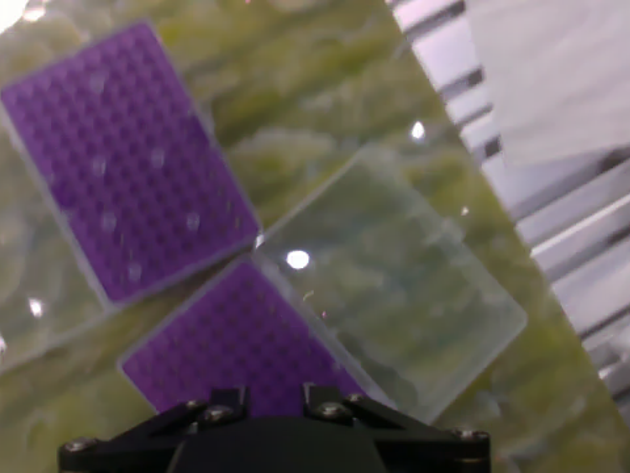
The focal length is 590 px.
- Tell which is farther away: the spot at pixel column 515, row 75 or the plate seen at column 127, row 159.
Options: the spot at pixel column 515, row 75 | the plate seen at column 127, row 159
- the spot at pixel column 515, row 75
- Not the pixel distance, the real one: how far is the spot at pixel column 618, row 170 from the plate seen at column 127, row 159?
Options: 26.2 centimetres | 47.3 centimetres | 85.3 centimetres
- 26.2 centimetres
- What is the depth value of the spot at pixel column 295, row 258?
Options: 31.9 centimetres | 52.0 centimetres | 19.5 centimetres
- 31.9 centimetres
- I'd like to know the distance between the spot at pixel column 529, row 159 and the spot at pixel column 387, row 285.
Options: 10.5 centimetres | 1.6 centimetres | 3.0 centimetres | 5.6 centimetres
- 10.5 centimetres
